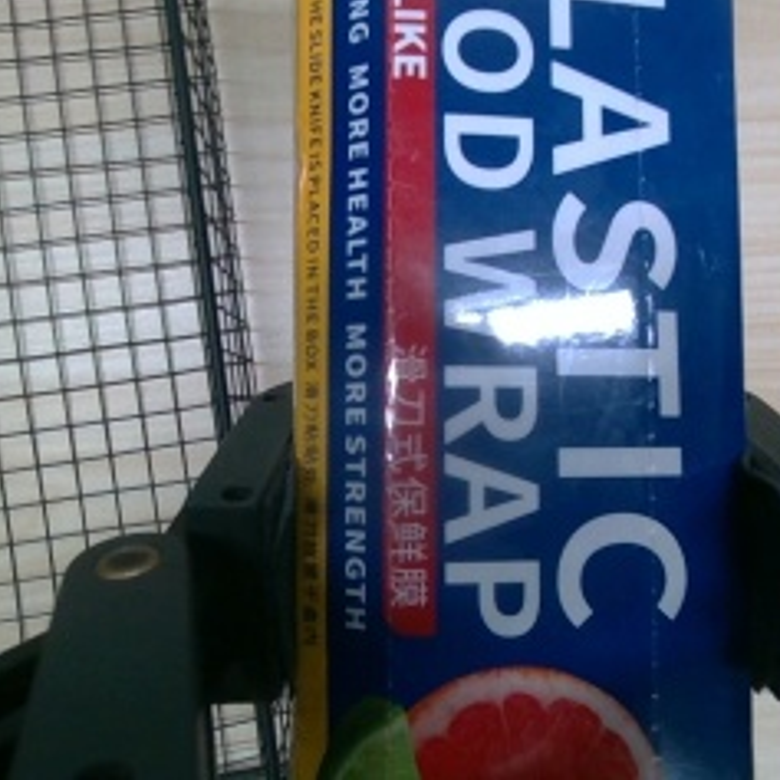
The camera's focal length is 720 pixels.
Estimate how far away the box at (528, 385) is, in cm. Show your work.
Real size ≈ 4.9 cm
Opposite edges: (297, 385), (742, 385)
Size in pixels = 742 - 297 = 445 px
Distance from the camera = focal length * real size / size in pixels = 720 * 4.9 / 445 = 7.9 cm
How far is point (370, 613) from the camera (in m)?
0.073
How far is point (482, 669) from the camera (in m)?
0.072
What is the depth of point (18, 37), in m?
0.253
